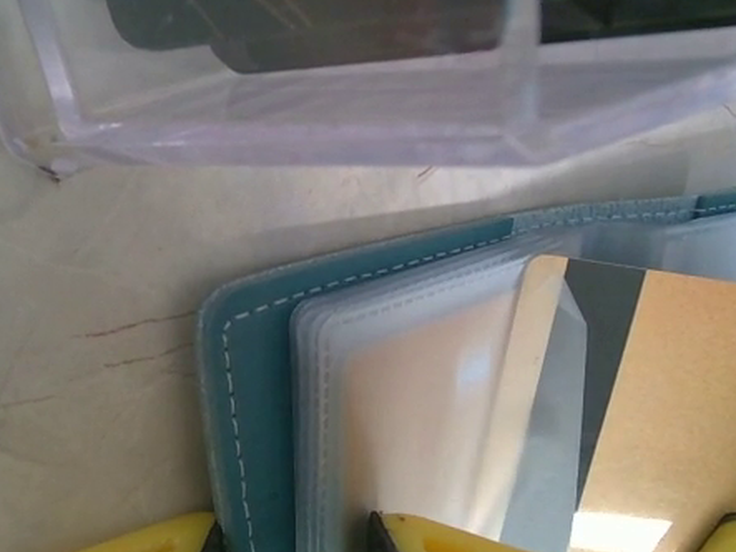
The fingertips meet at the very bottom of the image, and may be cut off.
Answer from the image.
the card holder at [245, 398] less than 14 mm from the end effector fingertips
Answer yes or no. no
